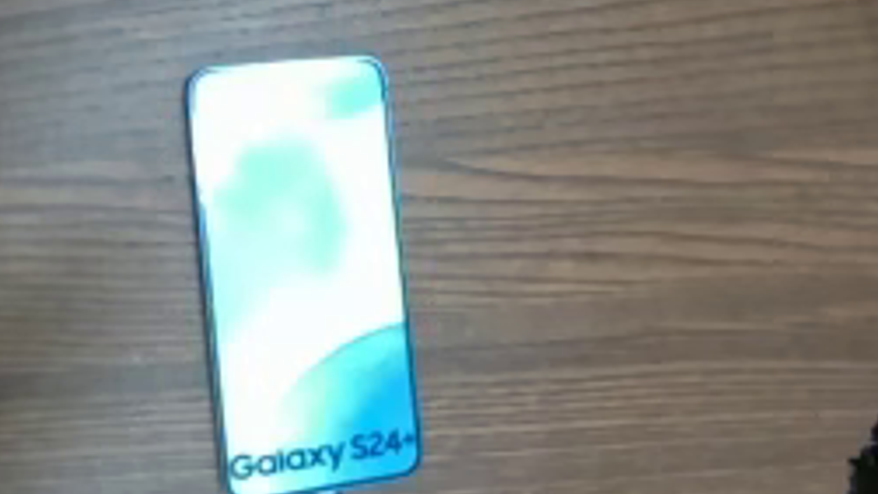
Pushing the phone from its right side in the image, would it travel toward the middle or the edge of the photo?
the edge

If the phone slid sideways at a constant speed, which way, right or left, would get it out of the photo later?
right

